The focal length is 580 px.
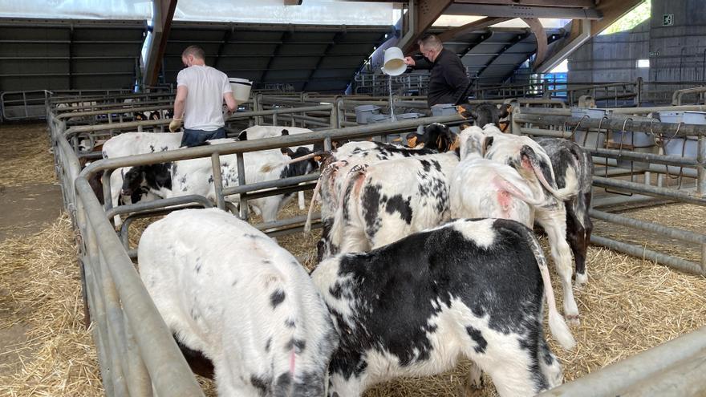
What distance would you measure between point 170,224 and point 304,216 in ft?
7.15

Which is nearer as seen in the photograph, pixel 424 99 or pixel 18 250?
pixel 18 250

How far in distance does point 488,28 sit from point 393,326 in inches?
728

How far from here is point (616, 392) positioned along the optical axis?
889 millimetres

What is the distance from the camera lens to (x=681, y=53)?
707 inches

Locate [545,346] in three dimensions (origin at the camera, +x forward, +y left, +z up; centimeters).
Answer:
(238, -79, -60)

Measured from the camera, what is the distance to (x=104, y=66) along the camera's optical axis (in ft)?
54.9

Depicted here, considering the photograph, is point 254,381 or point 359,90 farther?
point 359,90

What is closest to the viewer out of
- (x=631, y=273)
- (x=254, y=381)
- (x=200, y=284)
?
(x=254, y=381)

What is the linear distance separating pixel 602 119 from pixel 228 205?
10.2 ft

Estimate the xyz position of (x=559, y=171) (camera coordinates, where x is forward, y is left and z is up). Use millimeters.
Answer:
(4348, -1545, 204)

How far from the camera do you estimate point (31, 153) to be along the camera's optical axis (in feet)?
39.7

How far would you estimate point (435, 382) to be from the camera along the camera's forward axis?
303 centimetres

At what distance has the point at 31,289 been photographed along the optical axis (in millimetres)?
4633

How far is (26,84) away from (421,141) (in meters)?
15.8

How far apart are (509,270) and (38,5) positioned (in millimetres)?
15353

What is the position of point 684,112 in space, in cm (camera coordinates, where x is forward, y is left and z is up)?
(539, -308, 80)

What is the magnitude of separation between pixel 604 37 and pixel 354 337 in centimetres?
2076

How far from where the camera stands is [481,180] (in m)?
3.38

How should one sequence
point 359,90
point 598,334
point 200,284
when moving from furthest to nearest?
point 359,90 > point 598,334 > point 200,284

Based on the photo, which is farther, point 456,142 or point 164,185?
point 164,185

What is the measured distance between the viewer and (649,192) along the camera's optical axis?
15.0ft

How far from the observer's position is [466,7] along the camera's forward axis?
1419cm
